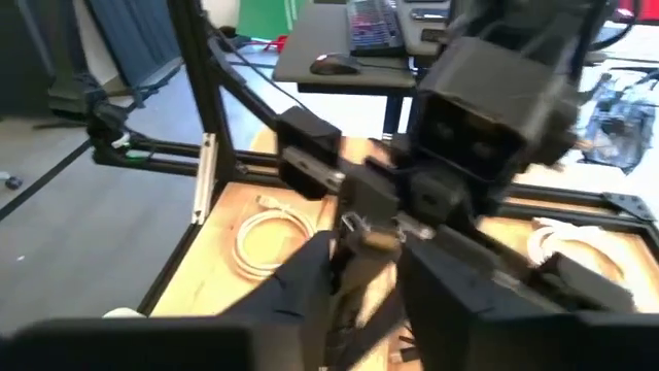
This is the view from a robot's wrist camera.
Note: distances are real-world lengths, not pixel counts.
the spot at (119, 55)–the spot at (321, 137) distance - 281.9cm
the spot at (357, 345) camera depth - 13.2cm
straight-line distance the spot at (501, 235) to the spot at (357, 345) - 50.6cm
